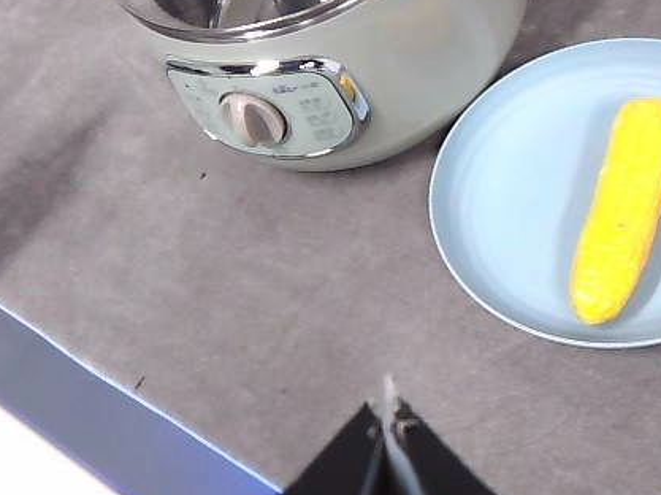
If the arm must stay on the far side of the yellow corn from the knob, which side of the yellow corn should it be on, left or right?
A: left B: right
B

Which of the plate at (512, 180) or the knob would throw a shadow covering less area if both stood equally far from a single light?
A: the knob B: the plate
A

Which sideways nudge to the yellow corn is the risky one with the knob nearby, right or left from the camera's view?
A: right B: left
B

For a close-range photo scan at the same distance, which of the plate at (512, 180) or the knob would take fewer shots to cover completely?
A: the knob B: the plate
A

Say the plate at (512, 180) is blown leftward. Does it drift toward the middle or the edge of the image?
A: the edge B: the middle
B

